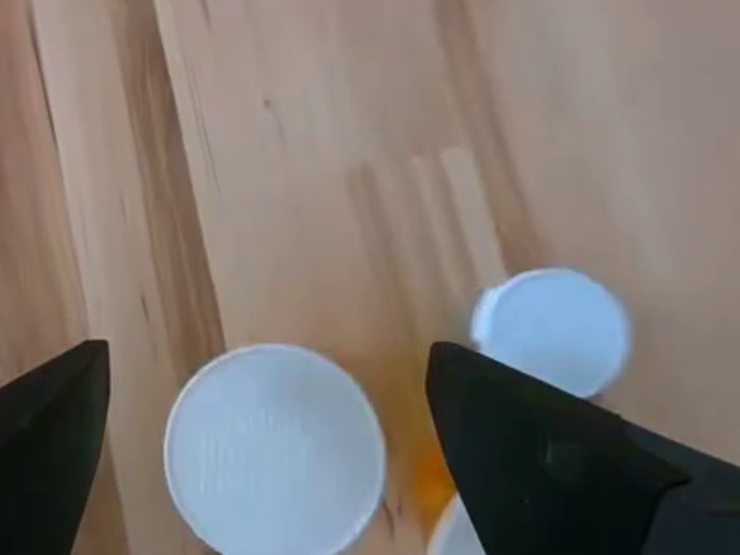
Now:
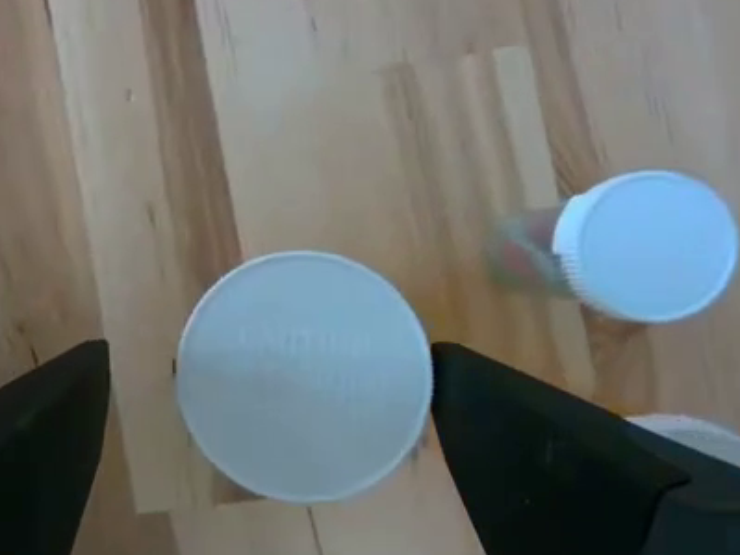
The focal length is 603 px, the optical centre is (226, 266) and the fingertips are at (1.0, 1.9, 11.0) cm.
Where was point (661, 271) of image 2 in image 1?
[562, 357]
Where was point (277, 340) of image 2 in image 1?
[250, 425]
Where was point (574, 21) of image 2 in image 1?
[509, 121]
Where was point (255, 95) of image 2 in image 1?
[233, 197]
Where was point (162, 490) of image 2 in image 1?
out of view
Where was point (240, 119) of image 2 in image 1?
[220, 219]
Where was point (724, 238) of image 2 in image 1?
[612, 328]
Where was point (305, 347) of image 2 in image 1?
[274, 430]
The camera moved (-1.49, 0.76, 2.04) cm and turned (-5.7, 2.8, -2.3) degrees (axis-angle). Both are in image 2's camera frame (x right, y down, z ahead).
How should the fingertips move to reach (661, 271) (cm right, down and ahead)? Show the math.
Match in image 1: (562, 357)
Lens distortion: small
Without the rotation = (562, 357) rotated by (5.7, -2.8, 2.3) degrees = (518, 307)
Parallax in x = 518 - 661 = -143 px
Pixels from centre = 518 - 226 = 292 px
Depth = (focal length * move right - pixels from centre * move ahead) / parallax = (603 * (-1.49) - 292 * 2.04) / (-143) = (-898.47 - 595.68) / (-143) = -1494.15 / (-143) = 10.4 cm
Right of the camera = (x - centre x) * depth / focal length = (661 - 226) * 10.4 / 603 = 7.5 cm
Down from the camera = (y - centre y) * depth / focal length = (271 - 266) * 10.4 / 603 = 0.1 cm
From the fingertips = (right, down, depth) - fingertips = (7.5, 0.1, 10.4) - (1.0, 1.9, 11.0) = (6.5, -1.8, -0.6) cm
Would closing now pinch that exact spot? no
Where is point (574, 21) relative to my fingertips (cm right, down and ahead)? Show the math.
Match in image 1: (509, 121)
Lens distortion: small
Without the rotation = (509, 121) rotated by (5.7, -2.8, 2.3) degrees = (488, 71)
Parallax in x = 488 - 574 = -86 px
Pixels from centre = 488 - 226 = 262 px
Depth = (focal length * move right - pixels from centre * move ahead) / parallax = (603 * (-1.49) - 262 * 2.04) / (-86) = (-898.47 - 534.48) / (-86) = -1432.95 / (-86) = 16.7 cm
Right of the camera = (x - centre x) * depth / focal length = (574 - 226) * 16.7 / 603 = 9.6 cm
Down from the camera = (y - centre y) * depth / focal length = (21 - 266) * 16.7 / 603 = -6.8 cm
From the fingertips = (right, down, depth) - fingertips = (9.6, -6.8, 16.7) - (1.0, 1.9, 11.0) = (8.6, -8.7, 5.7) cm
Would closing now pinch that exact spot? no
